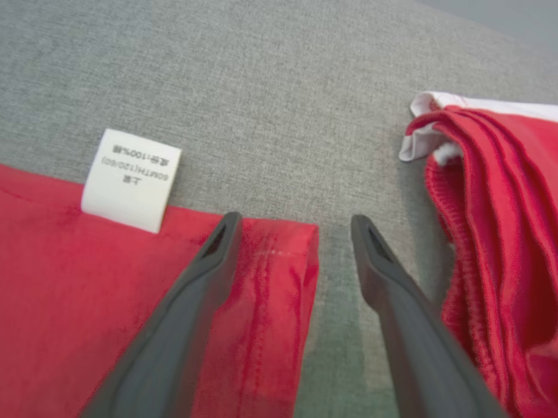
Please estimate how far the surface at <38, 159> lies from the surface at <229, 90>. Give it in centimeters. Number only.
7.8

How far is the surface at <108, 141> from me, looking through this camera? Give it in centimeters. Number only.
9.6

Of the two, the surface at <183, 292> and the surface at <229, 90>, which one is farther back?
surface at <229, 90>

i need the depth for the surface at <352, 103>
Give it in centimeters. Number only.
13.6

